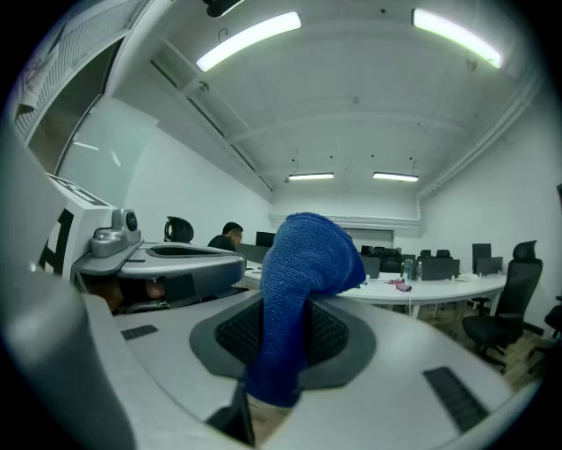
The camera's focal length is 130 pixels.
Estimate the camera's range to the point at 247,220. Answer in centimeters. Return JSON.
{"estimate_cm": 371.6}

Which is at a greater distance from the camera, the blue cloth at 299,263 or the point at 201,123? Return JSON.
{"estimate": "point at 201,123"}

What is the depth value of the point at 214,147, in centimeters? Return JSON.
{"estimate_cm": 261.8}

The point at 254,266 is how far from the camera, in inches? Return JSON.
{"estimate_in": 60.1}

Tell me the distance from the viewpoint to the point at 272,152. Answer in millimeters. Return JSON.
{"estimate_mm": 3420}

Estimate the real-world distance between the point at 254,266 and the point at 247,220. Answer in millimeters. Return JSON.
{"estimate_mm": 2384}

